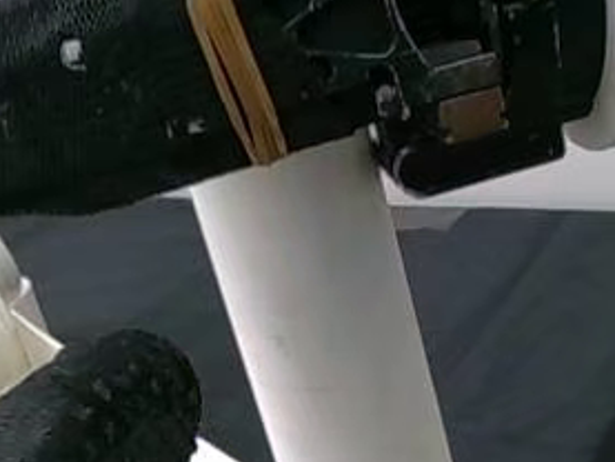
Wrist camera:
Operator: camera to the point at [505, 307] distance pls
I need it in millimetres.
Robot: Close to 483 mm.
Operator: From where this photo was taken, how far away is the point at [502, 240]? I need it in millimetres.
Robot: Looks like 563 mm.
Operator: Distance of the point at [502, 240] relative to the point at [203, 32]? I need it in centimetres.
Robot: It's about 45.7 cm.
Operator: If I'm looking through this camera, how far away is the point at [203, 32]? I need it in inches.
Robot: 5.1 in from the camera.
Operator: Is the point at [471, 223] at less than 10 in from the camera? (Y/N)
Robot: N.
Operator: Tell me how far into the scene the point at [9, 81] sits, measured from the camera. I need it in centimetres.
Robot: Maybe 13.2 cm.
